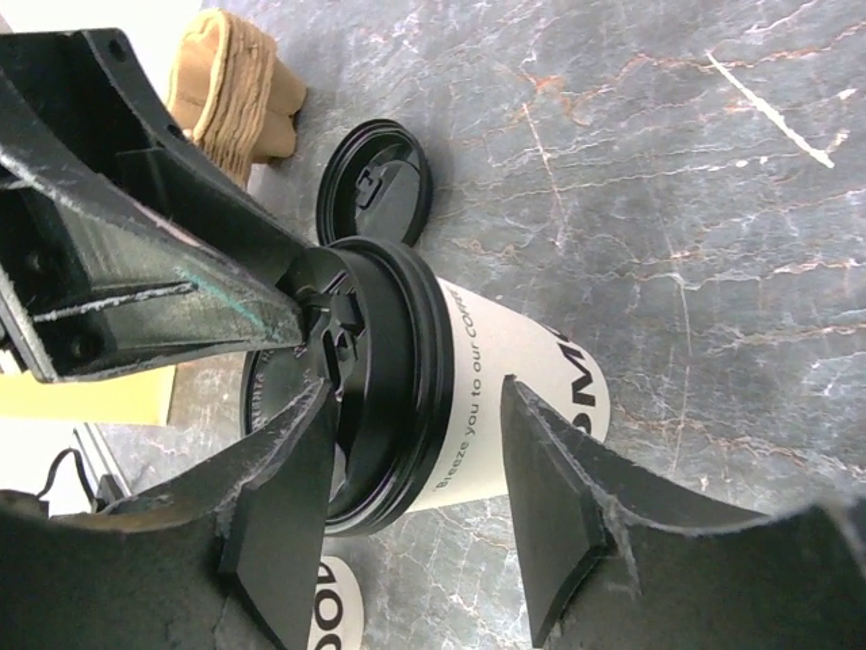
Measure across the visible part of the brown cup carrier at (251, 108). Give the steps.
Actual size ~ 12.3 cm
Opposite edges: (182, 39), (294, 151)
Size in pixels = sqrt((294 - 182)**2 + (151 - 39)**2) = 158 px
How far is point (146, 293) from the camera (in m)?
0.178
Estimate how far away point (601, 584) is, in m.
0.067
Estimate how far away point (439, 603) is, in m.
0.276
